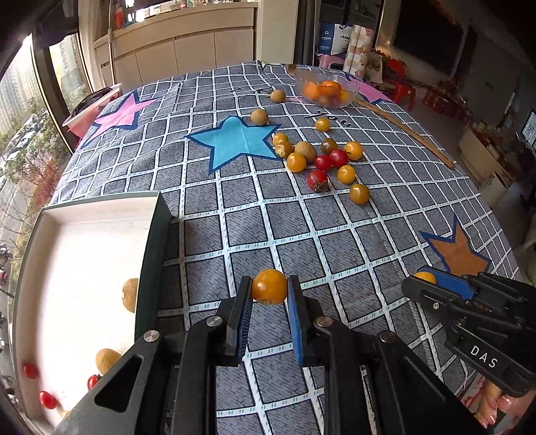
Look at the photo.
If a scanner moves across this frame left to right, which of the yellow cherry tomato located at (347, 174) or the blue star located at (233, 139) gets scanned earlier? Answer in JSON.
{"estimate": "the blue star"}

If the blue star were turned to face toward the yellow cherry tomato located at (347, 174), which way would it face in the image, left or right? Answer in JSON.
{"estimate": "right"}

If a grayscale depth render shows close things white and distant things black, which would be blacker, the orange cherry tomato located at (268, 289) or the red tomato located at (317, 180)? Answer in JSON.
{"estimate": "the red tomato"}

